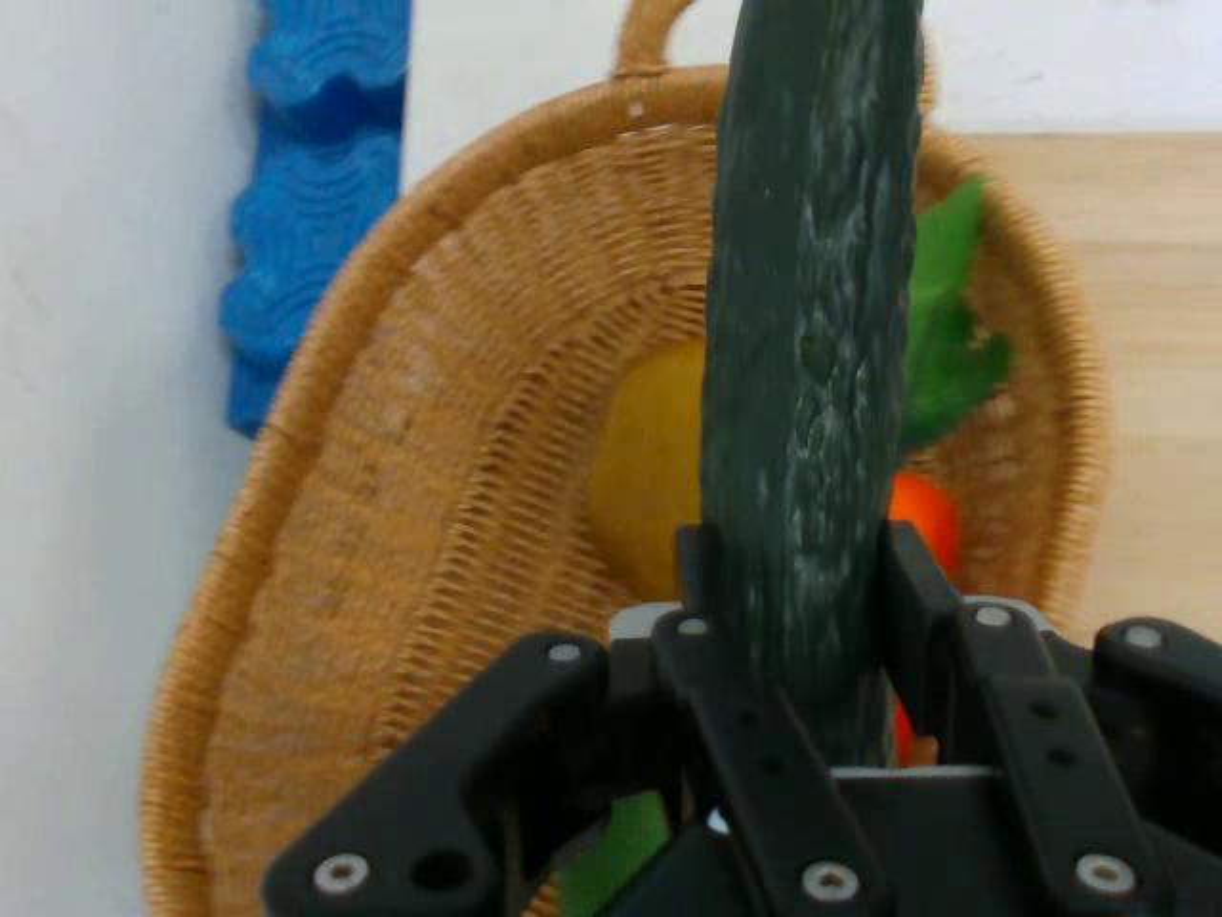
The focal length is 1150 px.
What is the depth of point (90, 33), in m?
0.572
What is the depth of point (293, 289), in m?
0.621
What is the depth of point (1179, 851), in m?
0.104
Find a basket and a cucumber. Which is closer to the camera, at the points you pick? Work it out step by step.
Basket: pixel (384, 554), depth ≈ 44.4 cm
Cucumber: pixel (812, 363), depth ≈ 17.1 cm
Compare the depths: 17.1 < 44.4
Answer: cucumber
